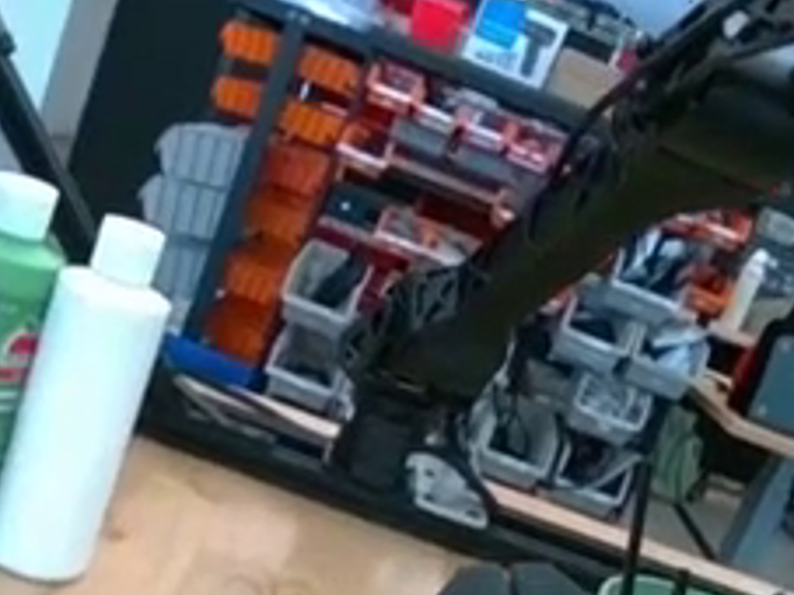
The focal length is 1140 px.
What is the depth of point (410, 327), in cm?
69.8
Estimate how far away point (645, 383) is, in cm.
222.3
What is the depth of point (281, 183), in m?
2.587
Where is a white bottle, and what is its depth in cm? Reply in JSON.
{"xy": [85, 379], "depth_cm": 48.4}
